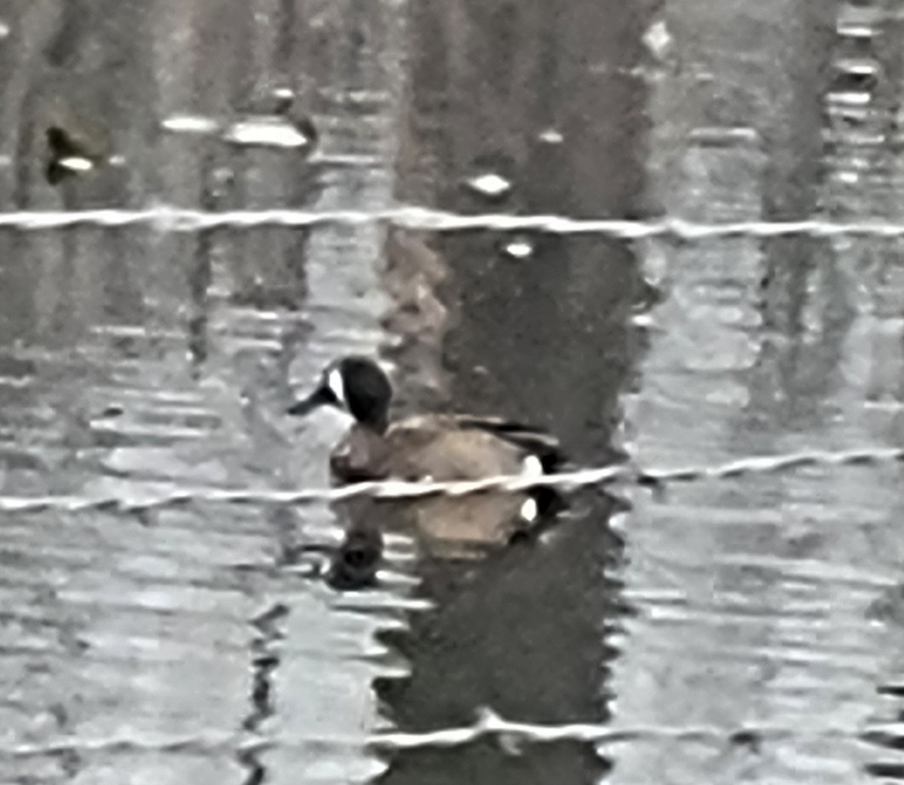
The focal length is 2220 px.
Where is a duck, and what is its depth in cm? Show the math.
Position in the image: (437, 456)
Endpoints: (309, 394), (556, 510)
Span in pixels = √((556 − 309)² + (510 − 394)²) = 273 px
Real span ≈ 35.0 cm
Distance from the camera = focal length × real span ÷ span in pixels = 2220 × 35.0 ÷ 273 = 284.6 cm
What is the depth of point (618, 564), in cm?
287.5
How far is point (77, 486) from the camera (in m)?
2.826
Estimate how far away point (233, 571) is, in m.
2.846
